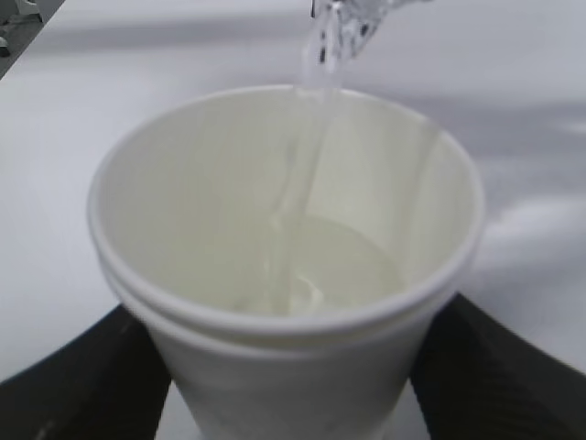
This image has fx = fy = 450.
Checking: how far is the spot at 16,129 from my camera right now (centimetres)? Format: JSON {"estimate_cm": 26.3}
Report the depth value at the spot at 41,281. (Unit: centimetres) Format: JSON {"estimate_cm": 17.9}
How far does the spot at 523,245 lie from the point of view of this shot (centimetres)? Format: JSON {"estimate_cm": 18.8}
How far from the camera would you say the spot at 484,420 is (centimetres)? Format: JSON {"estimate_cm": 7.8}
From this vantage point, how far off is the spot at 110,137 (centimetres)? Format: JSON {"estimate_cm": 25.5}
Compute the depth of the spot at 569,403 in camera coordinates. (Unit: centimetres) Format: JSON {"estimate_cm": 6.3}
